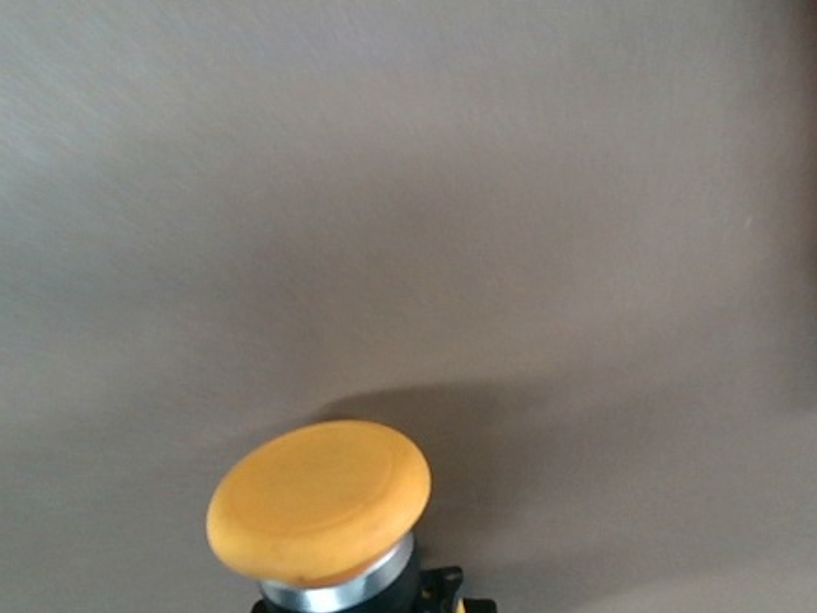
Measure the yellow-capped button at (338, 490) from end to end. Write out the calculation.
Real span ≈ 4.0 cm
Endpoints: (227, 564), (412, 442)
Span in pixels = √((412 − 227)² + (564 − 442)²) = 222 px
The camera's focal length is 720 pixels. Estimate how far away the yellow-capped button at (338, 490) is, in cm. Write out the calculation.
Distance from the camera = focal length × real span / span in pixels = 720 × 4.0 / 222 = 13.0 cm
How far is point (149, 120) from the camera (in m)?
0.123
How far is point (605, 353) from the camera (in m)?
0.141
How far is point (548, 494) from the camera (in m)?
0.156
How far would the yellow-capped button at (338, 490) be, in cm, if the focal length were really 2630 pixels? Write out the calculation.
Distance from the camera = focal length × real span / span in pixels = 2630 × 4.0 / 222 = 47.4 cm
